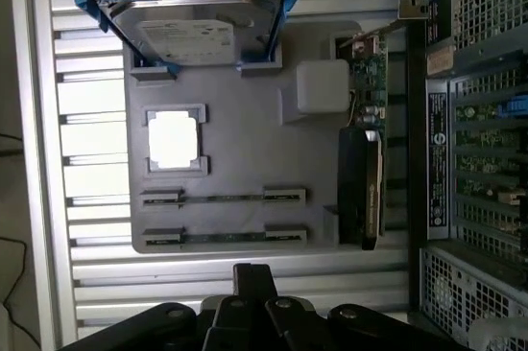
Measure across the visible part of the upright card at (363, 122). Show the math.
Physical span ≈ 15.5 cm
Opposite edges: (363, 39), (364, 248)
Apparent span = √((364 − 363)² + (248 − 39)²) = 209 px
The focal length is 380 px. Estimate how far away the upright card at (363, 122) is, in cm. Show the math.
Depth = focal length × physical span ÷ apparent span = 380 × 15.5 ÷ 209 = 28.2 cm
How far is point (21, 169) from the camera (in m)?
1.238
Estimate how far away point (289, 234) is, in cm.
33.1
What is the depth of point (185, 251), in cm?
35.6
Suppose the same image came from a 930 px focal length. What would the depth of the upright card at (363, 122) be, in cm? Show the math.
Depth = focal length × physical span ÷ apparent span = 930 × 15.5 ÷ 209 = 69.0 cm
